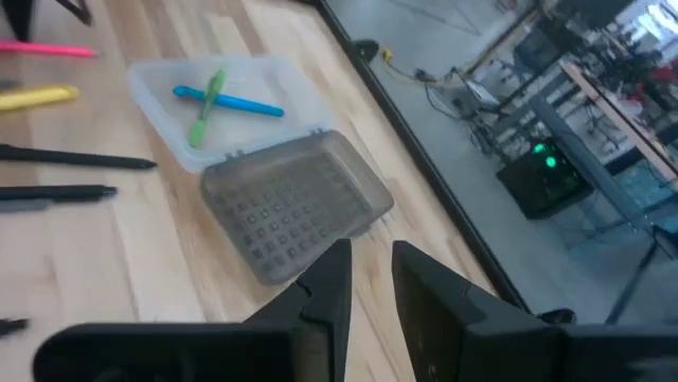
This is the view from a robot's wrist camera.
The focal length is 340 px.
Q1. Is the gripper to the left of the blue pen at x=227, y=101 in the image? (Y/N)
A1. N

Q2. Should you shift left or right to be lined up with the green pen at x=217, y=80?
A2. left

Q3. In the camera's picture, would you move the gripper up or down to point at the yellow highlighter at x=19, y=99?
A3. up

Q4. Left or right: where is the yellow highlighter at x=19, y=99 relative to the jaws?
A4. left

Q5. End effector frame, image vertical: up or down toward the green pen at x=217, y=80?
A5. up

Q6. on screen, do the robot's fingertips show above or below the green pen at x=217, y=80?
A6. below

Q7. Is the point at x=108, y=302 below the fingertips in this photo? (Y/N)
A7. Y

